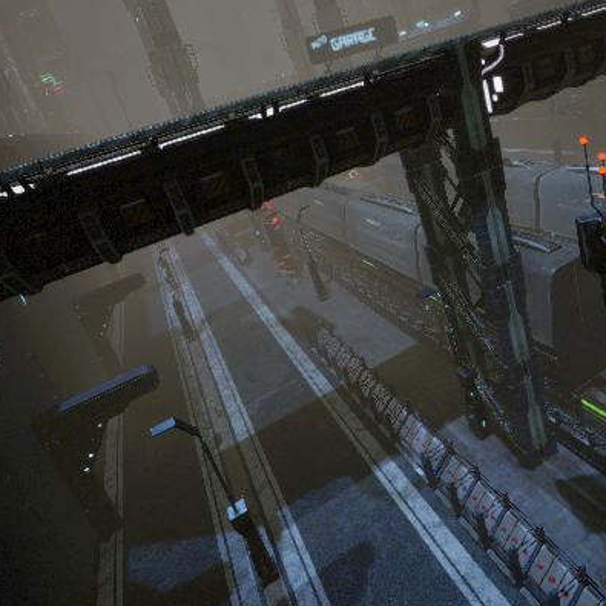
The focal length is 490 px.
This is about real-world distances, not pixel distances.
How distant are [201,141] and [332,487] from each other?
12477mm

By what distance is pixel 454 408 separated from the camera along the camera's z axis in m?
17.7

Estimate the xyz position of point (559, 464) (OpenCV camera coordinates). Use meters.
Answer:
(7.53, 4.63, 14.24)

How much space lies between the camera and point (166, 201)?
8553 millimetres

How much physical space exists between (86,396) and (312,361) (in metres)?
9.92

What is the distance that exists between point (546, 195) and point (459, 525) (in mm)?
15775

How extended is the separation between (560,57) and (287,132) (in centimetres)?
694

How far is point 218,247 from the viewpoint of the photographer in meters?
47.2

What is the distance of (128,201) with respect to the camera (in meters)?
8.44

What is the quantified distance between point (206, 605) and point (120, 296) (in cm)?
1734

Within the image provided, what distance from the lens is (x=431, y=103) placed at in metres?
9.32

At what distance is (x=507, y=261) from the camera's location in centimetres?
1180

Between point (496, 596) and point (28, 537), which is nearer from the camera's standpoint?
point (496, 596)

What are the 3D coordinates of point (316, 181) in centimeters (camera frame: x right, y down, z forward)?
(30, -245, 957)

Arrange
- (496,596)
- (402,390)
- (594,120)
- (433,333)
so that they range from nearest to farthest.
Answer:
(496,596) < (402,390) < (433,333) < (594,120)

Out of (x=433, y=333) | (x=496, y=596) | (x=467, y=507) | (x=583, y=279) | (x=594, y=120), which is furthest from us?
(x=594, y=120)

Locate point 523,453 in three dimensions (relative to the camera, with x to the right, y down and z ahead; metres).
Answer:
(6.43, 4.26, 14.19)

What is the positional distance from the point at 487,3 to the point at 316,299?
2216 inches

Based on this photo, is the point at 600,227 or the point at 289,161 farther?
the point at 289,161

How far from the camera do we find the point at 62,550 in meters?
16.2

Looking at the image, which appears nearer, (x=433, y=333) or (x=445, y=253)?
(x=445, y=253)

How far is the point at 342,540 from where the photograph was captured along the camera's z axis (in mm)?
15046

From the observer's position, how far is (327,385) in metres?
21.8
